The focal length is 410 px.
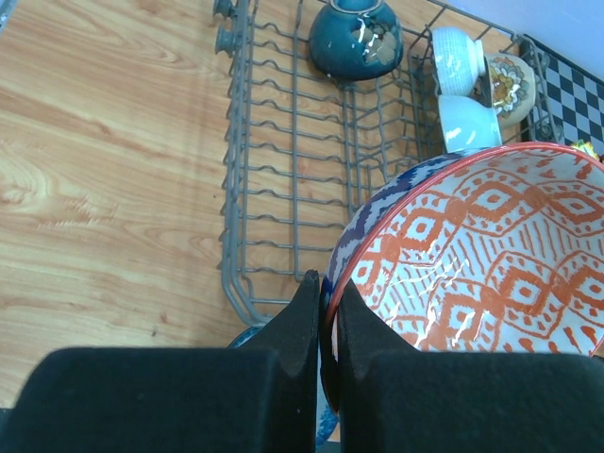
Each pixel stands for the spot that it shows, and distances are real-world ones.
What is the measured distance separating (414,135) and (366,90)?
0.092 metres

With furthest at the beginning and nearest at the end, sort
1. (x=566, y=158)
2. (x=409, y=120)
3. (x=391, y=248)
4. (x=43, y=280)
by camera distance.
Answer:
1. (x=409, y=120)
2. (x=43, y=280)
3. (x=391, y=248)
4. (x=566, y=158)

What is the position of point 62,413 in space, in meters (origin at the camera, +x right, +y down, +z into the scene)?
(-0.018, 0.014, 0.032)

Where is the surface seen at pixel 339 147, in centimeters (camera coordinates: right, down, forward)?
(4.8, -10.0, 51.6)

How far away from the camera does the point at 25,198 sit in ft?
1.235

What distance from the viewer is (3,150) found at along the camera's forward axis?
382mm

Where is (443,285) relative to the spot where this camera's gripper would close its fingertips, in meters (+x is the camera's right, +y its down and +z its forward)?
(0.051, 0.006, 0.023)

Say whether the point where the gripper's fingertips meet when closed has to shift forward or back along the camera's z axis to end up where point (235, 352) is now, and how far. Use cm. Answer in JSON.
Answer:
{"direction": "back", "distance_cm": 11.5}

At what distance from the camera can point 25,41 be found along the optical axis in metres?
0.419

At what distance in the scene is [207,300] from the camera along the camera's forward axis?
404 millimetres

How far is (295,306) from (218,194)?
0.349m

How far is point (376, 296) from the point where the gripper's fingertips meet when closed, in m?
0.024

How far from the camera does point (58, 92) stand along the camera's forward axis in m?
0.415

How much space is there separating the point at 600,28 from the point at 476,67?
360 mm

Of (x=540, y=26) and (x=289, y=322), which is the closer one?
(x=289, y=322)

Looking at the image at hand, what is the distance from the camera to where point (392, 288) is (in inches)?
6.48

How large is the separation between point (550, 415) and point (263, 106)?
49.6 cm

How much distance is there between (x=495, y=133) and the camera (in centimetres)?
49.4

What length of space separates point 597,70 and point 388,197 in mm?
911

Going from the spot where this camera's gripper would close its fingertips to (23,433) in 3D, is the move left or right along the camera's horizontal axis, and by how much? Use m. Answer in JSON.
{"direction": "left", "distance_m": 0.031}

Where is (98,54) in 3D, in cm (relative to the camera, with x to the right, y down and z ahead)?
(-21.3, -18.1, 44.2)

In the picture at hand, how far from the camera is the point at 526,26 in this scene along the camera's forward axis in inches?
28.09

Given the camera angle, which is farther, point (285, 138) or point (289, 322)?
point (285, 138)

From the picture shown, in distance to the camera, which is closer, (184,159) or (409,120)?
(184,159)

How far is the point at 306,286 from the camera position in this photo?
0.126 metres

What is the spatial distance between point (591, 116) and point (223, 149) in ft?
2.278

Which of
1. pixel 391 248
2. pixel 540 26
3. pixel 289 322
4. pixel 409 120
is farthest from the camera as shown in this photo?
pixel 540 26
